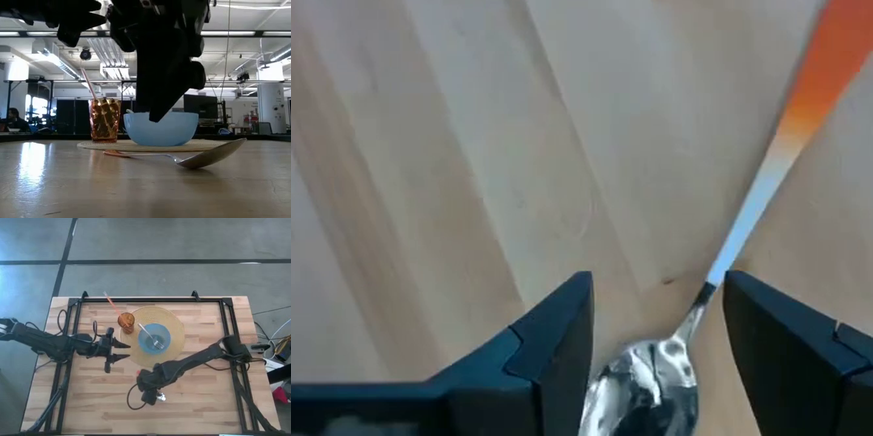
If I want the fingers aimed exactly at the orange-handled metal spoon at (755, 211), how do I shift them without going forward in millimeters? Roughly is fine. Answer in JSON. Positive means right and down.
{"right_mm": 33, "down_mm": -8}
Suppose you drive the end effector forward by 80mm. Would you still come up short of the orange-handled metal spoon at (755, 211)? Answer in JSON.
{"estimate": false}
